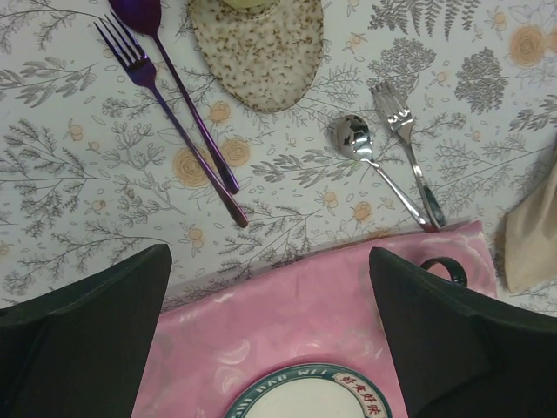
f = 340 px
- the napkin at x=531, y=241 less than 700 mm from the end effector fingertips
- Yes
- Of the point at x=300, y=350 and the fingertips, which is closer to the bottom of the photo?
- The point at x=300, y=350 is closer to the bottom edge than the fingertips.
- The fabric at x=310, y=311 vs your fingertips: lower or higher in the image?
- In the image, the fabric at x=310, y=311 appears lower than the fingertips.
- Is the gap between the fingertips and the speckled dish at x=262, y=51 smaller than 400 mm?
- Yes
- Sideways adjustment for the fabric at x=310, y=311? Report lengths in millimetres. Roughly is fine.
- 40 mm to the right or so.
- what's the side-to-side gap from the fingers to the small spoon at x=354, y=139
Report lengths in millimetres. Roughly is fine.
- Looks like 78 mm to the right.
